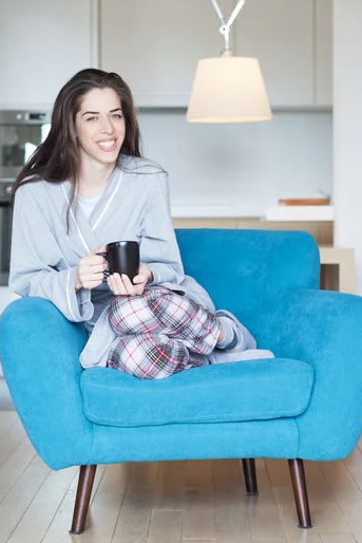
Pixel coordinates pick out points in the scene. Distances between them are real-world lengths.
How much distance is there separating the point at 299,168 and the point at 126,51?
53.6 inches

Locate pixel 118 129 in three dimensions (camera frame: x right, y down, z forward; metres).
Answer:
(-0.19, -0.43, 2.71)

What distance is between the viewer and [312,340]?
2460 mm

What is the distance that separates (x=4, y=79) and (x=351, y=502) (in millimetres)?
3472

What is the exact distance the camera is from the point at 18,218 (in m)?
2.67

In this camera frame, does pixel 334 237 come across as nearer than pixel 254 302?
No

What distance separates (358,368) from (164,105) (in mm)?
3405

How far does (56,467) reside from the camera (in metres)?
2.37

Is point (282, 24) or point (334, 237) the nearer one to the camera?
point (334, 237)

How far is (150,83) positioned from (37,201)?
114 inches

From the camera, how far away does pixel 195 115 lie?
3.91 meters

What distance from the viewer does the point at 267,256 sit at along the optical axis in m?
2.97

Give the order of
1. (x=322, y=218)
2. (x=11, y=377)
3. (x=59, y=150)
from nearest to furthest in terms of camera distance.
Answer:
1. (x=11, y=377)
2. (x=59, y=150)
3. (x=322, y=218)

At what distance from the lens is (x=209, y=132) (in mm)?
5799

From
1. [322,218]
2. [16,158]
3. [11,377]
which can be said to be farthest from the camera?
[16,158]

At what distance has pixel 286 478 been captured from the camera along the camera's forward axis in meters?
2.94

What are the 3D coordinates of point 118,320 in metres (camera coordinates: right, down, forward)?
(-0.17, 0.13, 2.42)

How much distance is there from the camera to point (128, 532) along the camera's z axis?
2404 millimetres

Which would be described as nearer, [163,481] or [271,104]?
[163,481]

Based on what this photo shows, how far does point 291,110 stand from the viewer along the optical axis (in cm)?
560

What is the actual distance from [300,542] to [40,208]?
3.96ft

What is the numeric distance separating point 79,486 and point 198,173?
3655 mm

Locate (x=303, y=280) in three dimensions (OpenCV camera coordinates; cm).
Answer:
(40, 3, 292)
